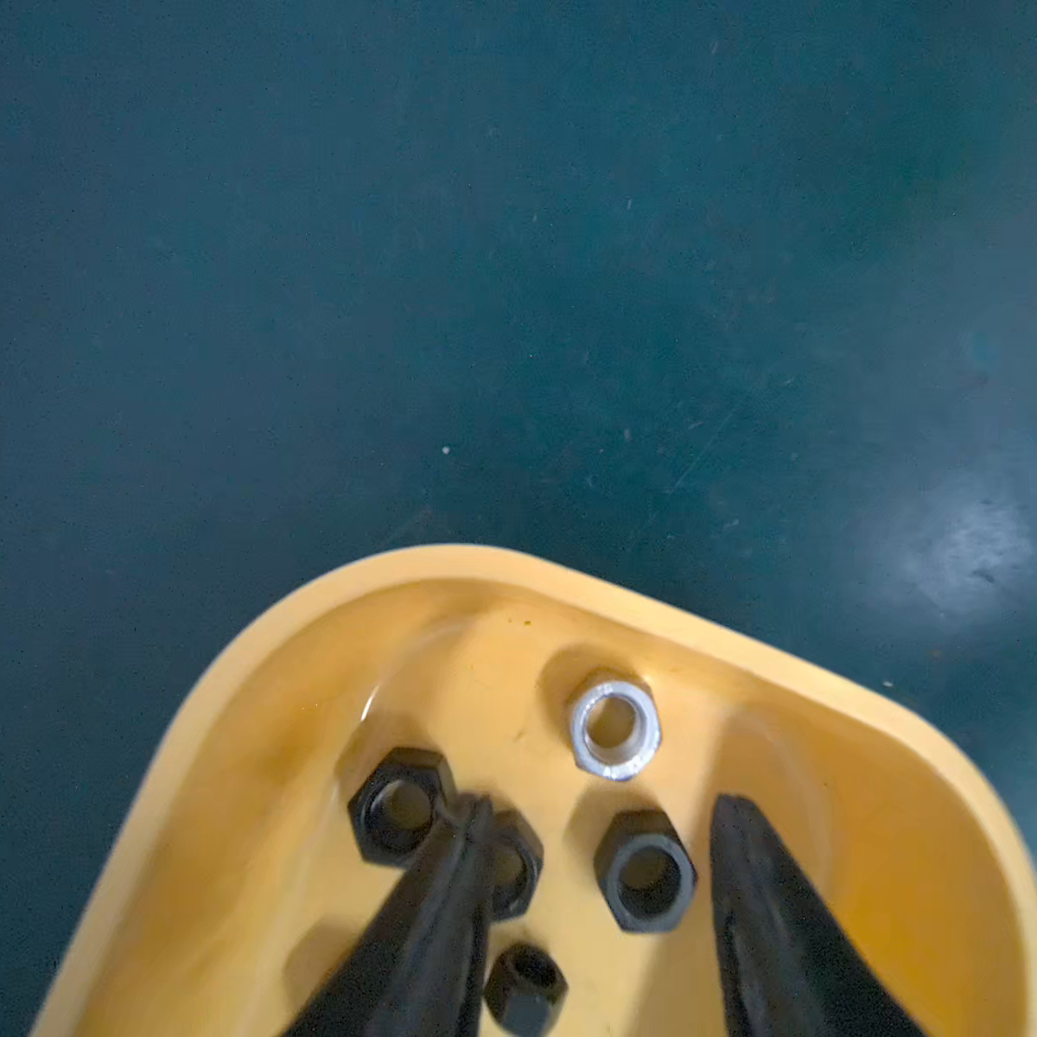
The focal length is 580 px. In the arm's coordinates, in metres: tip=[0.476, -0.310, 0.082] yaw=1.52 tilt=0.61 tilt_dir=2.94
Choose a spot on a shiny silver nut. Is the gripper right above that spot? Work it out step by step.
Shiny silver nut: at (616, 718)
Going straight down, the gripper lands at: (582, 741)
Error right in the picture ≈ 0.010 m
Error up in the picture ≈ 0.004 m
Picture right, in the arm's axes = (cos(yaw), sin(yaw)) = (cos(1.52), sin(1.52)) = (0.051, 0.999)
Picture up, in the arm's axes = (-sin(yaw), cos(yaw)) = (-0.999, 0.051)
Move = error right * picture right + error up * picture up = 0.010 * (0.051, 0.999) + 0.004 * (-0.999, 0.051) = (-0.003, 0.010) m
New position = tip + move = (0.476, -0.310) + (-0.003, 0.010) = (0.473, -0.300) m
Distance to move = sqrt((-0.003)^2 + 0.010^2) = 0.010 m
Lined up (within 0.02 m)? 0.010 < 0.02, so yes
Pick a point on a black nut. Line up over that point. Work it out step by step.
Black nut: at (645, 869)
Going straight down, the gripper lands at: (582, 741)
Error right in the picture ≈ 0.018 m
Error up in the picture ≈ -0.033 m
Picture right, in the arm's axes = (cos(yaw), sin(yaw)) = (cos(1.52), sin(1.52)) = (0.051, 0.999)
Picture up, in the arm's axes = (-sin(yaw), cos(yaw)) = (-0.999, 0.051)
Move = error right * picture right + error up * picture up = 0.018 * (0.051, 0.999) + (-0.033) * (-0.999, 0.051) = (0.034, 0.016) m
New position = tip + move = (0.476, -0.310) + (0.034, 0.016) = (0.510, -0.294) m
Distance to move = sqrt(0.034^2 + 0.016^2) = 0.038 m
Lined up to begin with (within 0.02 m)? 0.038 >= 0.02, so no
